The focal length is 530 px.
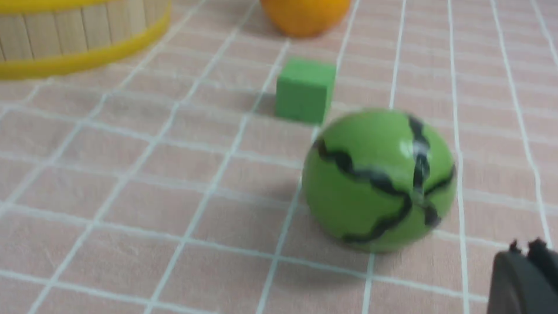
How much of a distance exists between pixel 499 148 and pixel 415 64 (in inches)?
4.86

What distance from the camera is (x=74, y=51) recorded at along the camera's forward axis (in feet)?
1.29

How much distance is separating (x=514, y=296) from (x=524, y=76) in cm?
40.8

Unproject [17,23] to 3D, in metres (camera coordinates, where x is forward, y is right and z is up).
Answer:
(0.364, -0.171, 0.088)

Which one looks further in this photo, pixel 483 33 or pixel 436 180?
pixel 483 33

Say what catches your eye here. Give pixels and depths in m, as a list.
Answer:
- watermelon (379, 178): 0.228 m

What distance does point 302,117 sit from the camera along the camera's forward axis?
36.6 cm

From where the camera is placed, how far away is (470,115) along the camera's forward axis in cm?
39.2

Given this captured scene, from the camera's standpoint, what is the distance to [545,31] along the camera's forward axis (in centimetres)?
52.7

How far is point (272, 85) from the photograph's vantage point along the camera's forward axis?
0.41 metres

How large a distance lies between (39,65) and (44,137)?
0.07 m

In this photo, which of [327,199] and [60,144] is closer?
[327,199]

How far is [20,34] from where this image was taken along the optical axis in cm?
37.0

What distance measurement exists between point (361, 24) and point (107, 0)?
23.6 cm

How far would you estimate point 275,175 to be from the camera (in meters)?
0.32

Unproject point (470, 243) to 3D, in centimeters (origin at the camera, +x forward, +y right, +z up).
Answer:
(28.4, 10.4, -4.7)

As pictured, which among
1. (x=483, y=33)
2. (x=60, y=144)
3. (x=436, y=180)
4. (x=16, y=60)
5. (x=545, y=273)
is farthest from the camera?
(x=483, y=33)

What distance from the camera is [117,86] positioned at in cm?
39.2
